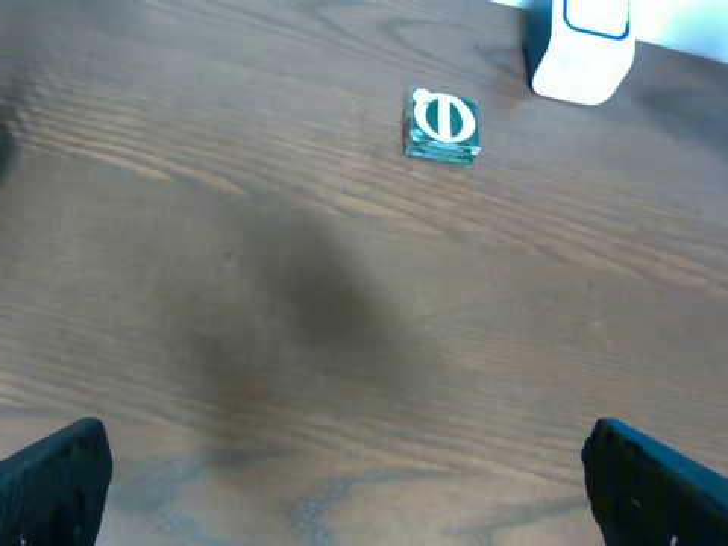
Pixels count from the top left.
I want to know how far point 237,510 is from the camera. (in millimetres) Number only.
284
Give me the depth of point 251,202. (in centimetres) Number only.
38.1
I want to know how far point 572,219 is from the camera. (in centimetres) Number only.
44.8
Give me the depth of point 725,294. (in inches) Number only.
17.7
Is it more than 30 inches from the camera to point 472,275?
No
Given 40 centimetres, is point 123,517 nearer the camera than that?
Yes
